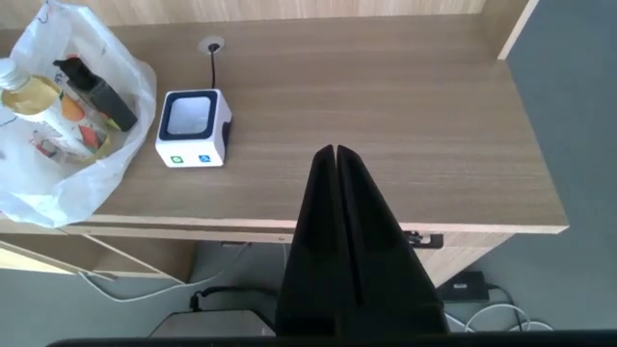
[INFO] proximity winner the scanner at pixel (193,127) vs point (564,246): scanner at pixel (193,127)
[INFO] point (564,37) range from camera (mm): 1666
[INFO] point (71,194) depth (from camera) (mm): 438
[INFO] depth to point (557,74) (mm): 1526
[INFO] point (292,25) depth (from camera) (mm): 654
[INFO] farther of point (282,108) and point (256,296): point (256,296)
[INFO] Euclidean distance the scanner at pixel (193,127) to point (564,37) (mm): 2044
